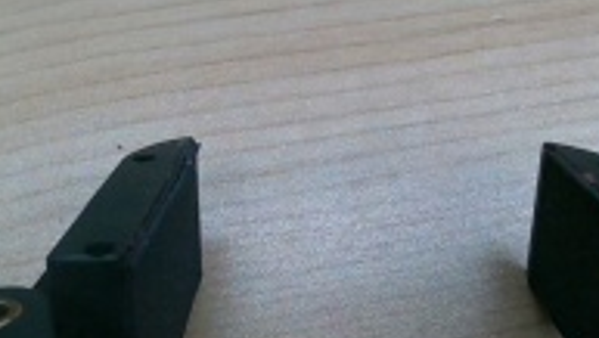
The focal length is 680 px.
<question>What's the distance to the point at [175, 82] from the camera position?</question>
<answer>127 mm</answer>
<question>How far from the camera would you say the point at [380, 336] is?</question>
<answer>104 mm</answer>
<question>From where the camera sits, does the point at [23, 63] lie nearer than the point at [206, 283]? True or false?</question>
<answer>false</answer>
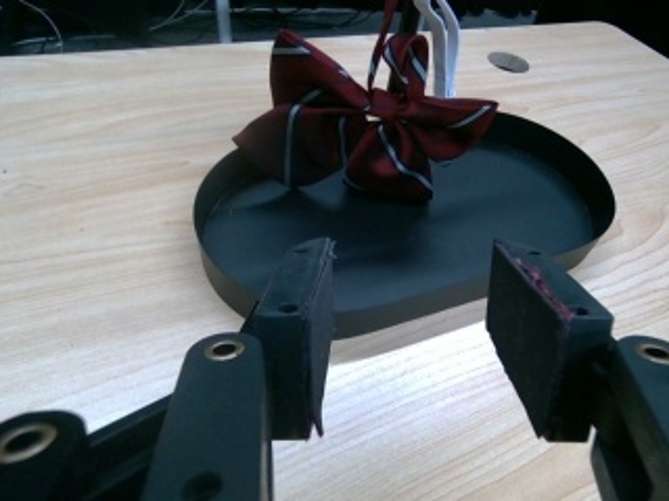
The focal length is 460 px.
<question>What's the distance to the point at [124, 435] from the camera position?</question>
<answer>62 mm</answer>
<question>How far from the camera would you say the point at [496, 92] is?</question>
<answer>456 mm</answer>
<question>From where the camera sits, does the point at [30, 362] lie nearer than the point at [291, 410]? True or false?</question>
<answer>false</answer>
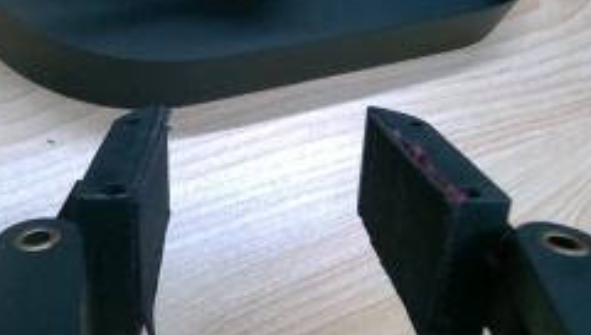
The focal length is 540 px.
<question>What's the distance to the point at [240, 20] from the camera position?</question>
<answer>239 mm</answer>
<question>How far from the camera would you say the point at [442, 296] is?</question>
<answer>81 mm</answer>
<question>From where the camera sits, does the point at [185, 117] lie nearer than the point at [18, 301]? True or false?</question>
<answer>false</answer>
